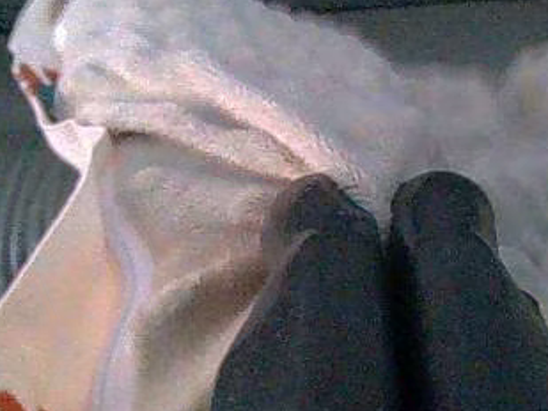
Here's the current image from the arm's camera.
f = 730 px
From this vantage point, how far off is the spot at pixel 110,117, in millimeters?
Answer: About 148mm from the camera.
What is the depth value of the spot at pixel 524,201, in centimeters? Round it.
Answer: Looks like 12cm.
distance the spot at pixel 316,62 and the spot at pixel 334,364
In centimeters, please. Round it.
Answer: About 9cm apart.
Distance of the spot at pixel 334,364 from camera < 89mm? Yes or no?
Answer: yes
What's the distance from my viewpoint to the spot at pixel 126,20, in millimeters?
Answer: Around 168mm.
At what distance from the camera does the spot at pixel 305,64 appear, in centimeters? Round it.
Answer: Estimated at 14cm.
